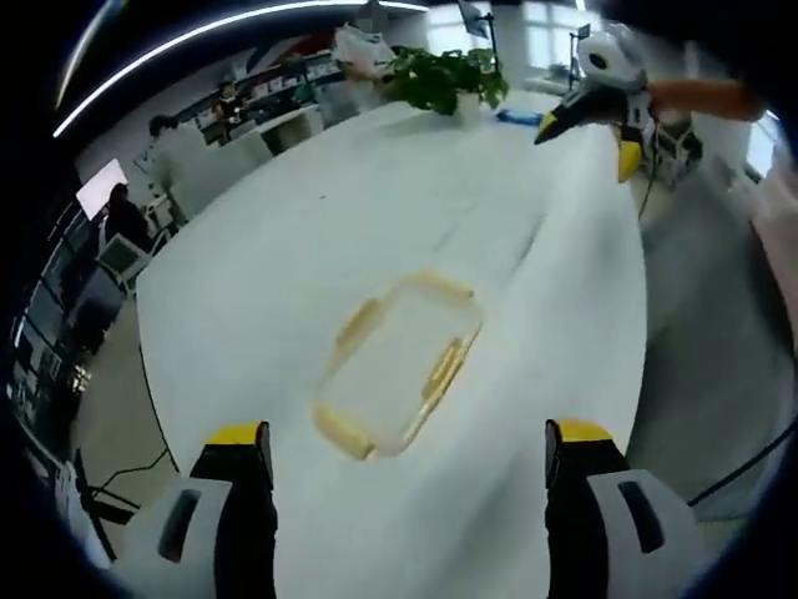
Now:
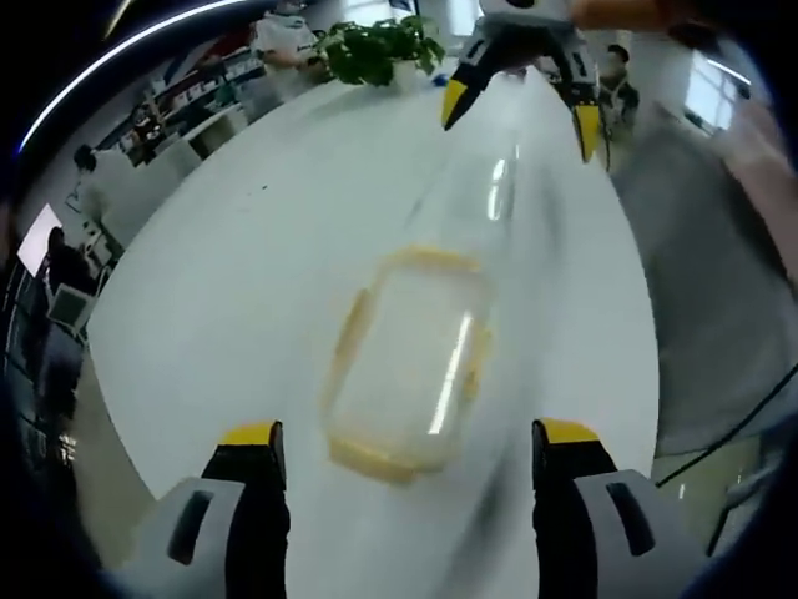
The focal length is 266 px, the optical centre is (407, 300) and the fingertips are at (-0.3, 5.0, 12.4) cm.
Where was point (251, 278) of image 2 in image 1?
[293, 271]
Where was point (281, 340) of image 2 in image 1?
[302, 328]
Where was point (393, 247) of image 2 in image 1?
[418, 266]
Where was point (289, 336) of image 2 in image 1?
[309, 326]
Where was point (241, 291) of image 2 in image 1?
[282, 280]
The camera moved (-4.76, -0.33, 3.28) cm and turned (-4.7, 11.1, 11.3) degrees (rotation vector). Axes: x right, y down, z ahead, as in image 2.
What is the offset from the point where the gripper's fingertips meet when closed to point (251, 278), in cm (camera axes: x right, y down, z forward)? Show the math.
Same point in image 1: (293, 271)
Lens distortion: too large to triangulate
Depth ≈ 27.7 cm
Right of the camera ≈ -18.7 cm
Down from the camera ≈ -2.5 cm
Offset = (right, down, depth) − fingertips = (-18.7, -2.5, 27.7) − (-0.3, 5.0, 12.4) = (-18.4, -7.5, 15.3) cm
Between the fingers? no
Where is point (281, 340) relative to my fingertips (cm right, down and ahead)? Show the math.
Same point in image 1: (302, 328)
Lens distortion: too large to triangulate
Depth ≈ 22.9 cm
Right of the camera ≈ -12.0 cm
Down from the camera ≈ 3.8 cm
Offset = (right, down, depth) − fingertips = (-12.0, 3.8, 22.9) − (-0.3, 5.0, 12.4) = (-11.7, -1.2, 10.5) cm
Between the fingers? no
